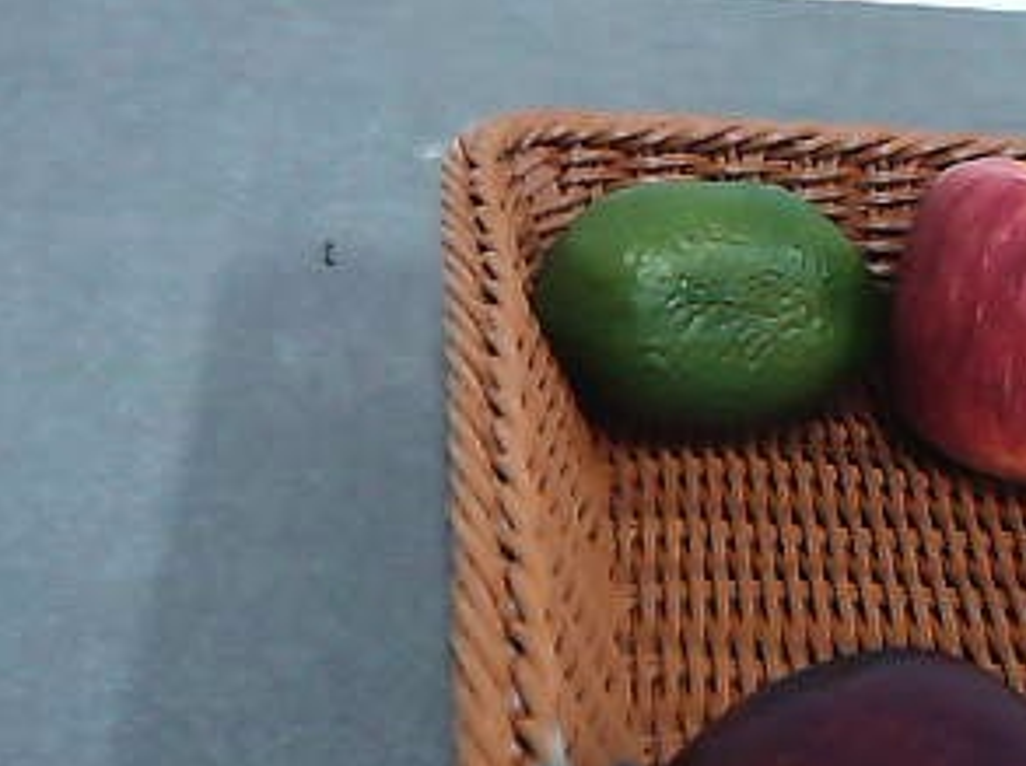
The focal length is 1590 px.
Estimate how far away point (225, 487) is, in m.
0.35
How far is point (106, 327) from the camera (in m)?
0.41
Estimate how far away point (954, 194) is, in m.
0.35
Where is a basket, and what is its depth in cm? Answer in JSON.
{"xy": [642, 578], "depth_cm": 32.7}
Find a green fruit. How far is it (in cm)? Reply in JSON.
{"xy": [705, 302], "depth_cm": 34.6}
